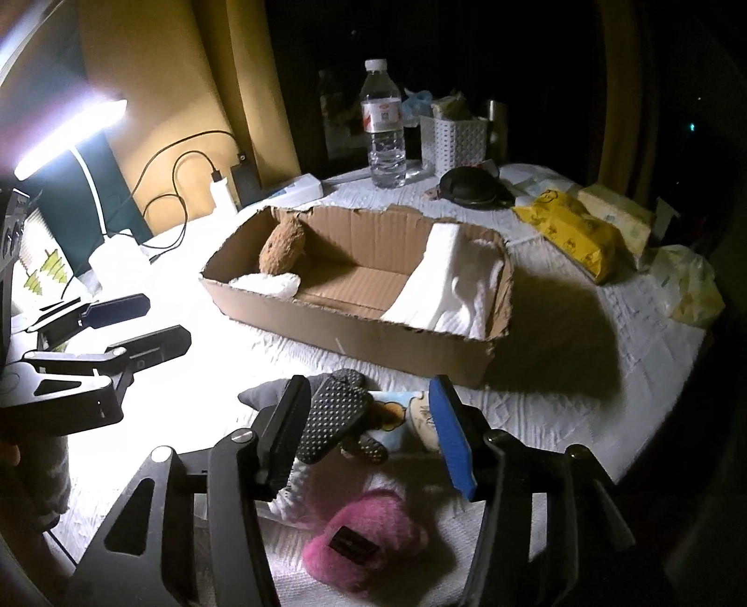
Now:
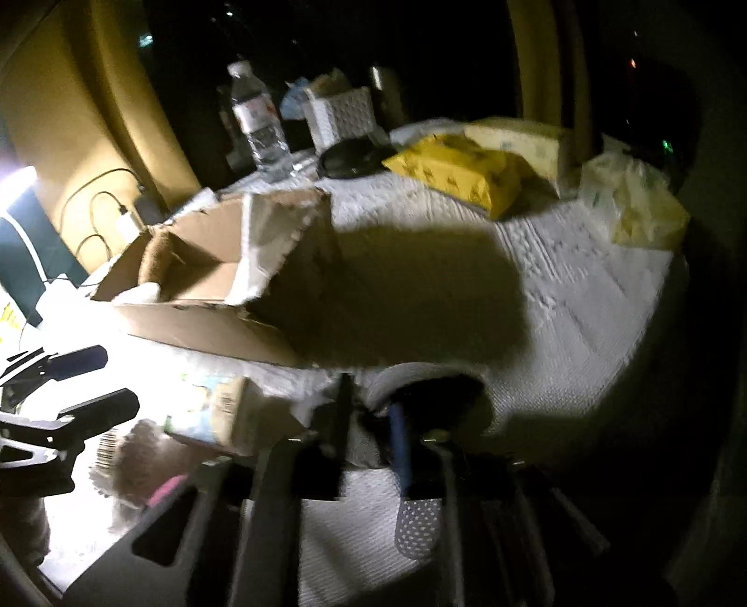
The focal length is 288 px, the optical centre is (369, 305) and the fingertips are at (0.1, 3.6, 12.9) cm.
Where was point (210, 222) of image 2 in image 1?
[361, 224]
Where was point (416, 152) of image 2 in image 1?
[546, 208]
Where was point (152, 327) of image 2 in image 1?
[294, 325]
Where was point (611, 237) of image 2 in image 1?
[670, 313]
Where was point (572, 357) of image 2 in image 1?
[642, 401]
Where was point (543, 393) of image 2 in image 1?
[627, 424]
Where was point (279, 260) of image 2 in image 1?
[508, 303]
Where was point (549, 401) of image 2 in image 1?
[630, 430]
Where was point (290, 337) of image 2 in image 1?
[488, 365]
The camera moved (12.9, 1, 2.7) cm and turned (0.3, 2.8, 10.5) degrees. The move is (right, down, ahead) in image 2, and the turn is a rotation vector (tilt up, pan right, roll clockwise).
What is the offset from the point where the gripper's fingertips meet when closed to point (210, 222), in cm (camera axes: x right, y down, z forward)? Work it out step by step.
In image 1: (361, 224)
Lens distortion: too large to triangulate
Estimated depth ≈ 25.6 cm
Right of the camera ≈ -16.5 cm
Down from the camera ≈ -8.6 cm
Offset = (right, down, depth) - fingertips = (-16.5, -8.6, 25.6) - (0.1, 3.6, 12.9) = (-16.6, -12.2, 12.7) cm
Between the fingers? no
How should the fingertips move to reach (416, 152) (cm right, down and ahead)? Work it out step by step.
In image 1: (546, 208)
Lens distortion: too large to triangulate
Estimated depth ≈ 28.1 cm
Right of the camera ≈ 5.1 cm
Down from the camera ≈ -16.8 cm
Offset = (right, down, depth) - fingertips = (5.1, -16.8, 28.1) - (0.1, 3.6, 12.9) = (5.0, -20.4, 15.2) cm
Between the fingers? no
